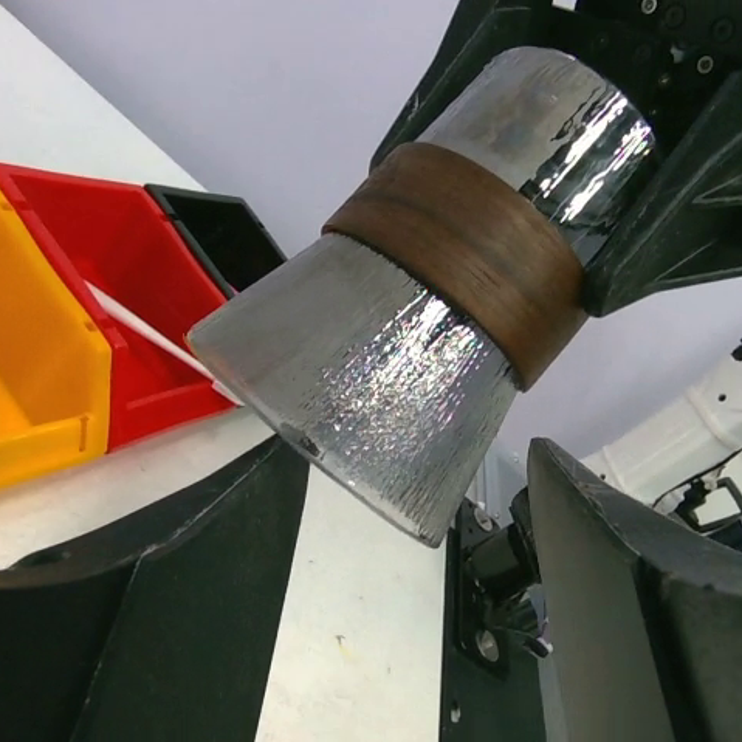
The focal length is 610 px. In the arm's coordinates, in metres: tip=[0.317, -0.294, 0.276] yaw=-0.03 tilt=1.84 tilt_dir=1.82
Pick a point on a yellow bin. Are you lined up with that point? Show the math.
Yellow bin: at (27, 361)
Spot straight below the gripper: (414, 447)
Error right in the picture ≈ -0.116 m
Error up in the picture ≈ 0.193 m
Picture right, in the arm's axes = (cos(yaw), sin(yaw)) = (cos(-0.03), sin(-0.03)) = (1.000, -0.030)
Picture up, in the arm's axes = (-sin(yaw), cos(yaw)) = (0.030, 1.000)
Move = error right * picture right + error up * picture up = -0.116 * (1.000, -0.030) + 0.193 * (0.030, 1.000) = (-0.110, 0.196) m
Goal = tip + move = (0.317, -0.294) + (-0.110, 0.196) = (0.207, -0.098) m
Length of the move = sqrt((-0.110)^2 + 0.196^2) = 0.225 m
Lined up (within 0.02 m)? 0.225 >= 0.02, so no
